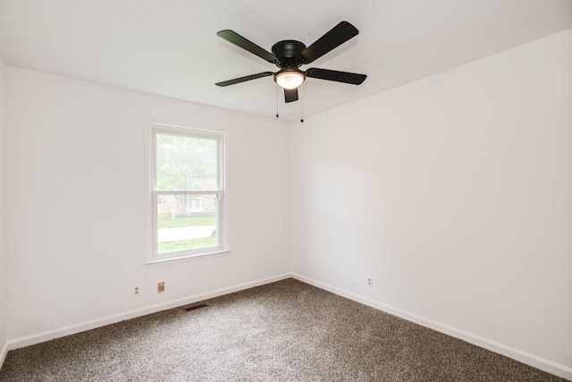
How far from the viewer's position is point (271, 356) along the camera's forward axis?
2.39m

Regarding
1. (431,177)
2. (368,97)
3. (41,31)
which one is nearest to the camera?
(41,31)

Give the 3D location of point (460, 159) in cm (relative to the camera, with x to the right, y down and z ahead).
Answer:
(162, -29, 263)

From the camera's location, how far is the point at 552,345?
2.14 m

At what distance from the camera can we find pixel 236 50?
226 centimetres

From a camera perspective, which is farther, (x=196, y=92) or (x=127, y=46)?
(x=196, y=92)

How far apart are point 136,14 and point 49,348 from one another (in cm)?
284

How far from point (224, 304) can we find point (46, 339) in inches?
66.5

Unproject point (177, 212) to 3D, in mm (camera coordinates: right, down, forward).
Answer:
(-1350, 267, 3529)

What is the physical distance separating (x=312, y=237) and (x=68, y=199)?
9.70 ft

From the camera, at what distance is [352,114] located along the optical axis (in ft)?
11.9

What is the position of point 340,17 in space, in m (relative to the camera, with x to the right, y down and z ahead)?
(0.36, -1.15, 1.88)

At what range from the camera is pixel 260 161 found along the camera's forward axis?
423 cm

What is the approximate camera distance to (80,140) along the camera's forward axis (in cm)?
284

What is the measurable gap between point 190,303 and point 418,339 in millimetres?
2549

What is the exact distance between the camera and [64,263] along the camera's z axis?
2758 millimetres

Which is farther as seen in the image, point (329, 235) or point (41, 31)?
point (329, 235)

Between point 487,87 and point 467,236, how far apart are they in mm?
1321

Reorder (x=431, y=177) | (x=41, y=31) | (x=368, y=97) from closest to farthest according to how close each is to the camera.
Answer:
(x=41, y=31) → (x=431, y=177) → (x=368, y=97)

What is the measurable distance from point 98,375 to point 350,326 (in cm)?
221

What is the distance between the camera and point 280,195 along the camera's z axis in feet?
14.6

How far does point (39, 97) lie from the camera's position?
8.68 feet

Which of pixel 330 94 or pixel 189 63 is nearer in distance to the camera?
pixel 189 63
